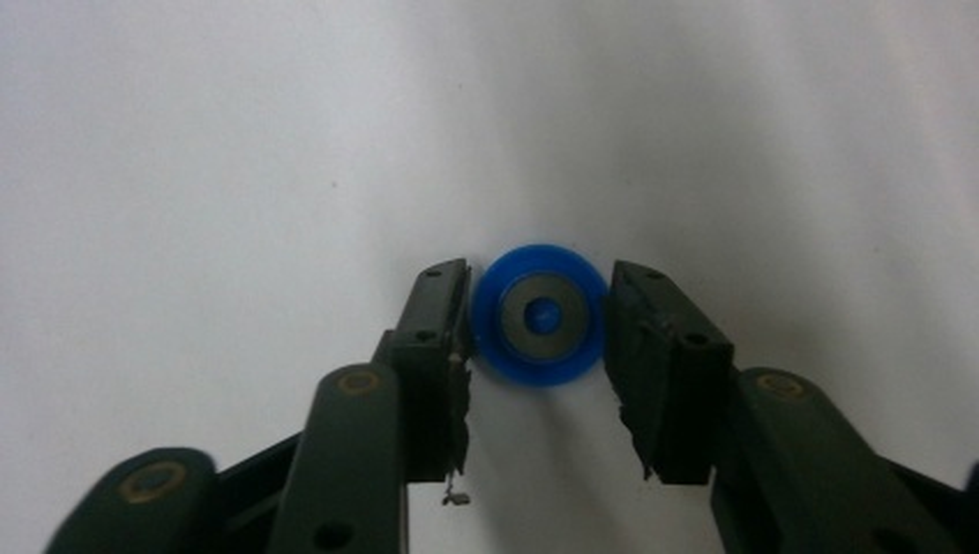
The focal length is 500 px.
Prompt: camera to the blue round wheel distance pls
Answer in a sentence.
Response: The picture puts the blue round wheel at a depth of 8.8 cm.

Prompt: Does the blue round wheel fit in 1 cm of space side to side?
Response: no

